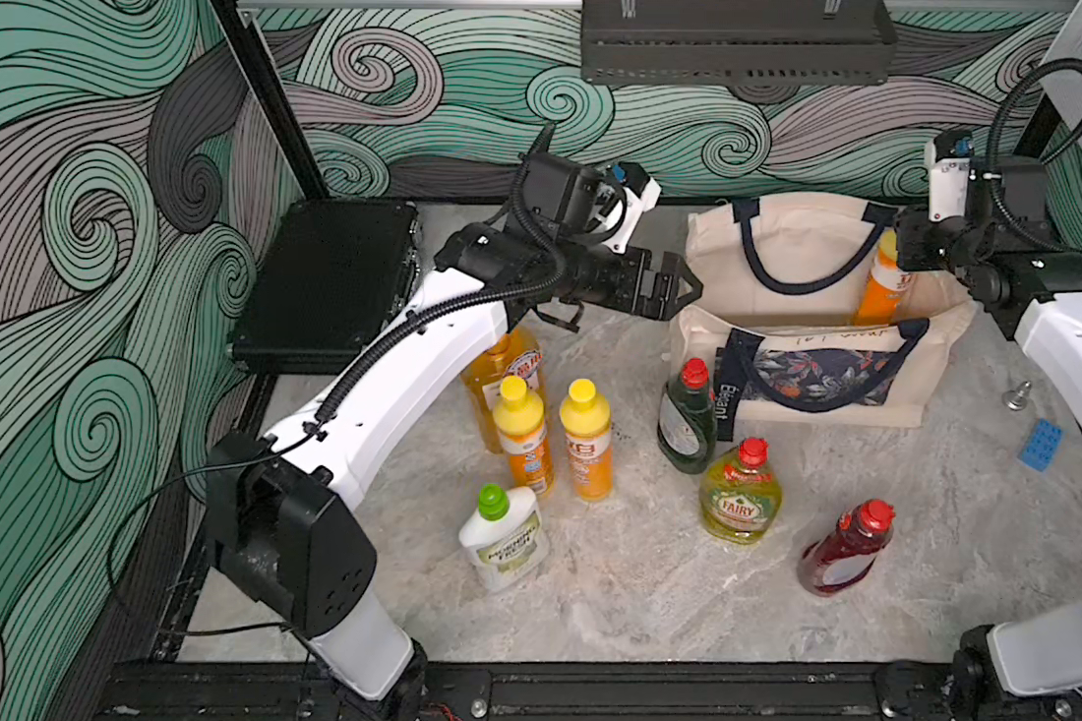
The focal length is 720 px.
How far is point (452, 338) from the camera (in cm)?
51.5
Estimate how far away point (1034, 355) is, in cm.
57.1
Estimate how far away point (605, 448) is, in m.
0.785
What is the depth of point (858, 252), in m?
0.933
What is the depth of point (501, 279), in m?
0.545
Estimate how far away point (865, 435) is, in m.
0.956
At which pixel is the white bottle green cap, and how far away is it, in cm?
(506, 541), 74.7 cm
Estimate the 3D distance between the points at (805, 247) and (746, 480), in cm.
34.7
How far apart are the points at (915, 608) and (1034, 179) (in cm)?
51.3
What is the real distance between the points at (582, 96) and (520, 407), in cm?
56.4
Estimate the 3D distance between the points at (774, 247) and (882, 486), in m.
0.335
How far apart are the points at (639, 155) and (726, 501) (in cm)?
61.1
